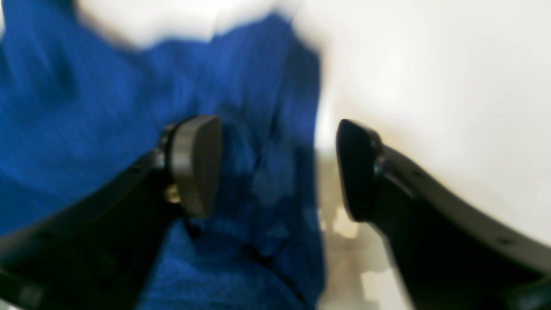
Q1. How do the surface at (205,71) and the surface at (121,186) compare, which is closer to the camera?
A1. the surface at (121,186)

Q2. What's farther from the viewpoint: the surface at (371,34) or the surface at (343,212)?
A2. the surface at (343,212)

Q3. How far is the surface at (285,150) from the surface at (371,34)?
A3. 3.0 inches

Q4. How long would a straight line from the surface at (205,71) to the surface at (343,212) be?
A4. 4.5 inches

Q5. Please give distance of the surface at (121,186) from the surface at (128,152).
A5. 2.6 inches

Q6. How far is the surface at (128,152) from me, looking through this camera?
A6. 4.9 inches

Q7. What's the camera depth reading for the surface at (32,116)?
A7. 4.6 inches

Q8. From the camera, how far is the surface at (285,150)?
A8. 4.7 inches

